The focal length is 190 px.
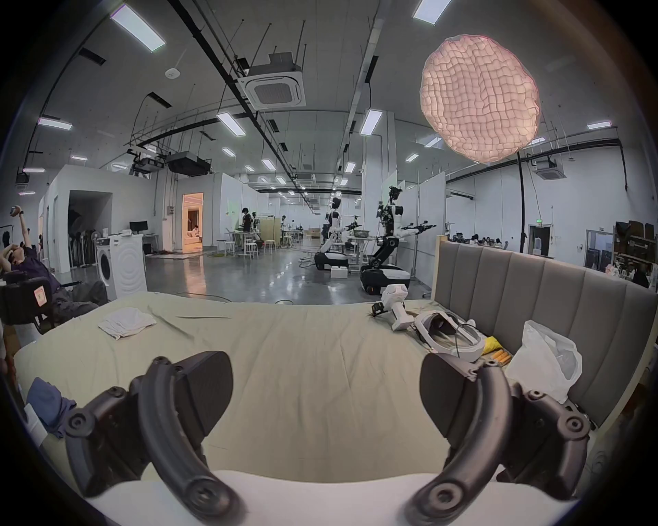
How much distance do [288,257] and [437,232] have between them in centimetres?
392.6

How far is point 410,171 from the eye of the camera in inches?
259.14

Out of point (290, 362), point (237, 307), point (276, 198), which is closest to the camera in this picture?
point (290, 362)

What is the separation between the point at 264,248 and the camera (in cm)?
640.8

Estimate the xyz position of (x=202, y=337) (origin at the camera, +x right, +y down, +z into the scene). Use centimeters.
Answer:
(-45.5, 26.7, 57.3)

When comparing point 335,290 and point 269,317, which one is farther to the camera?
point 335,290

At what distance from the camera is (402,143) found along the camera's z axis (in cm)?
579.3

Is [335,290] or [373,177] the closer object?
[335,290]

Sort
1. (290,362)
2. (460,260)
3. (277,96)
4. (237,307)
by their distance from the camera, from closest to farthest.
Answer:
(290,362) → (460,260) → (237,307) → (277,96)

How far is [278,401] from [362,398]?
0.195m

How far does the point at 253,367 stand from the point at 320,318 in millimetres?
402

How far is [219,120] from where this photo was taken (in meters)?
3.422

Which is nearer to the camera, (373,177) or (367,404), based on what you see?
(367,404)

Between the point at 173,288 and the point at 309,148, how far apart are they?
274.10 inches

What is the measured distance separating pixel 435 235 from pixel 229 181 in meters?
6.975

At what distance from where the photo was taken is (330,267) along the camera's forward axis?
393.4 cm

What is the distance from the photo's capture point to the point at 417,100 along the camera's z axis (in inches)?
154.92

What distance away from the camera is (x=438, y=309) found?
89.2 cm

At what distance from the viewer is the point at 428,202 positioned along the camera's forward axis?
2.749m

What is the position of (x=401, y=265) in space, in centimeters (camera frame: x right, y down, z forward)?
(152.0, 5.6, 392.2)

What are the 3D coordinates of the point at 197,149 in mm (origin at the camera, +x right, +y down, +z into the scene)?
(-4649, -4009, 5049)

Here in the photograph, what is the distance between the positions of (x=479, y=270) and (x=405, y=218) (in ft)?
10.886

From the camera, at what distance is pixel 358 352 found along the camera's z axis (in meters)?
0.581
